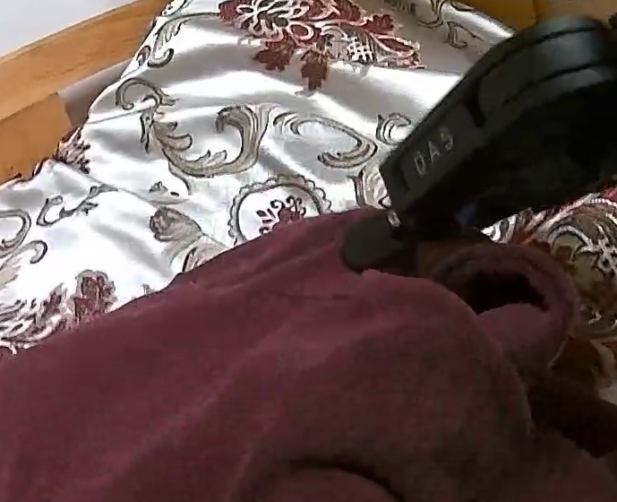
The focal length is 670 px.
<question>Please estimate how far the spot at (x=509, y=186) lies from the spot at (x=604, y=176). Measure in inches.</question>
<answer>Around 1.1 inches.</answer>
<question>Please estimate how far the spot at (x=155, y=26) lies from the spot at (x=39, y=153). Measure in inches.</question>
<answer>Around 6.3 inches.</answer>
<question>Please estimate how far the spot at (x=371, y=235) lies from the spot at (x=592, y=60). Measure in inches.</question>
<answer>Around 3.9 inches.</answer>
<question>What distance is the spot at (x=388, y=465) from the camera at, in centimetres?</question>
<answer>Close to 15.0 centimetres.</answer>
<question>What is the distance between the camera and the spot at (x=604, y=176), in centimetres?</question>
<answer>Roughly 17.5 centimetres from the viewpoint.</answer>
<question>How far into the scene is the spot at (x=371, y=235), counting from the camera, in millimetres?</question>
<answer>Depth: 218 millimetres.</answer>
